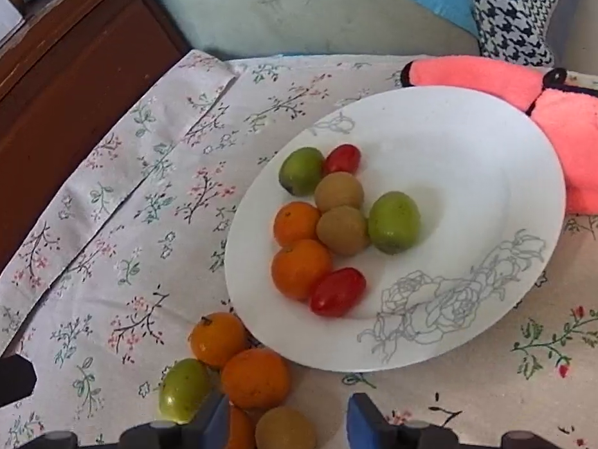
* **the round brown fruit at x=342, y=231 width across:** 2.6 cm
* **the orange at x=303, y=263 physical width:** 3.4 cm
* **the round brown fruit at x=342, y=231 camera depth:** 25.2 cm
* **line length the white plate at x=481, y=173 to the round brown fruit at x=342, y=231:** 9.0 cm
